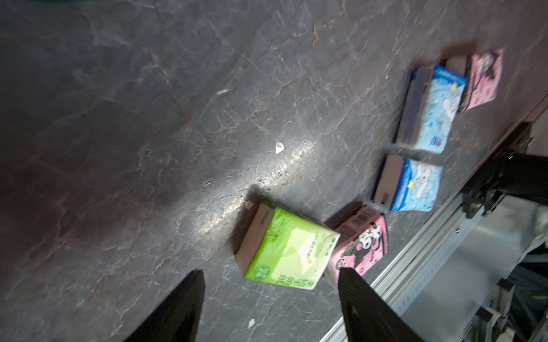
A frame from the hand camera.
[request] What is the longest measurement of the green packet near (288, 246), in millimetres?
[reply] 74mm
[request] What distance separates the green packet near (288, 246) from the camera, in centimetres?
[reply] 14.1cm
